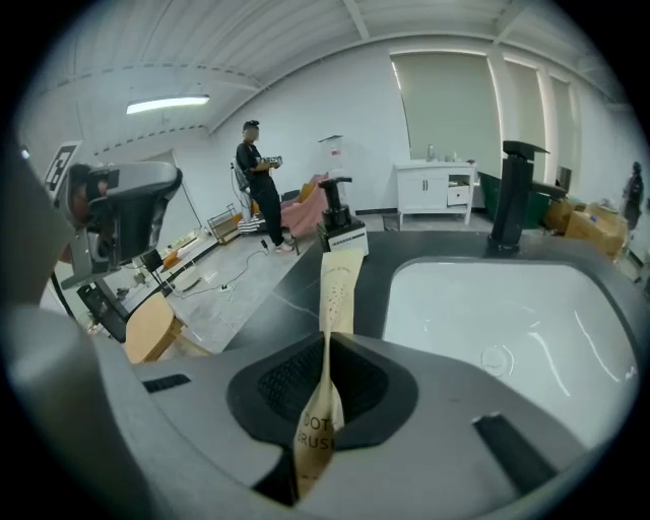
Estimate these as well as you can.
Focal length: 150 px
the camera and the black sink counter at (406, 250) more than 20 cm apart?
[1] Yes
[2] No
1
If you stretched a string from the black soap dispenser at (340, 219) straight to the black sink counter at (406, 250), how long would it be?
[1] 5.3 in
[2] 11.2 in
1
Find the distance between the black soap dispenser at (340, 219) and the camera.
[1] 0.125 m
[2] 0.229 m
2
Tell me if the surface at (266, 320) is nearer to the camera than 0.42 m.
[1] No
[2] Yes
2
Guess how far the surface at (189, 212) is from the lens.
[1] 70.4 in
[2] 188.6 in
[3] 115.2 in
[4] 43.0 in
3
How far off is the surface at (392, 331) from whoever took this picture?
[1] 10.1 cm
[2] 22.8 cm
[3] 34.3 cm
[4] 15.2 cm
4
